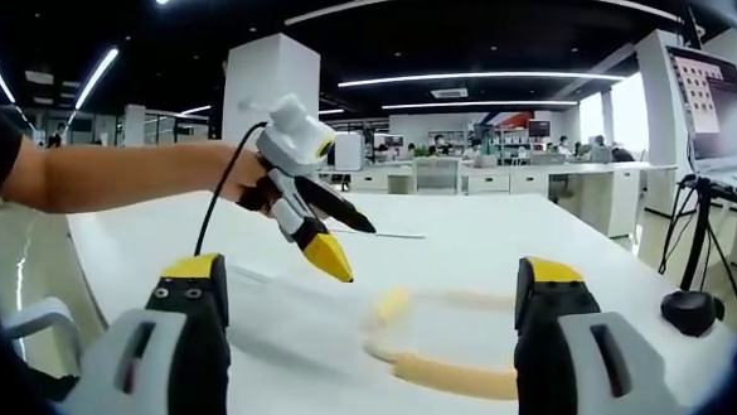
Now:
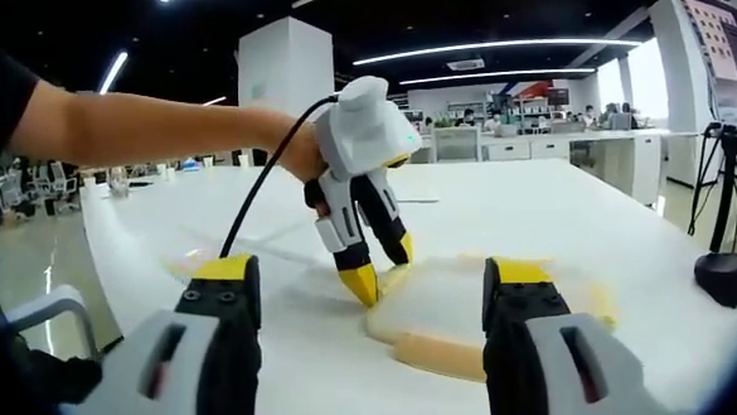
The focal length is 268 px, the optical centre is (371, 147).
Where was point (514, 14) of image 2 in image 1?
[502, 46]
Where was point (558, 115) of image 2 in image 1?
[538, 146]
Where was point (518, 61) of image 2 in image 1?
[502, 91]
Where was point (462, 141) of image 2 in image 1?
[443, 171]
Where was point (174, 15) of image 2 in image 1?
[168, 19]
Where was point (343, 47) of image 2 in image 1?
[330, 68]
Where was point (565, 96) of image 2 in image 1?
[546, 128]
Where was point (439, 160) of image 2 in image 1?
[418, 190]
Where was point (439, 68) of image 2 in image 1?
[422, 95]
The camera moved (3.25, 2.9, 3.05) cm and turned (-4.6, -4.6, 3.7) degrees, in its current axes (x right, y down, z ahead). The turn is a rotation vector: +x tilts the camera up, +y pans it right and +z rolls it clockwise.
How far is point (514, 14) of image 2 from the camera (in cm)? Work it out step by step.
Match in image 1: (502, 46)
Lens distortion: too large to triangulate
Depth ≈ 334.9 cm
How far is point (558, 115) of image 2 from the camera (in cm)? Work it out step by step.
Match in image 1: (538, 146)
Lens distortion: too large to triangulate
Depth ≈ 439.1 cm
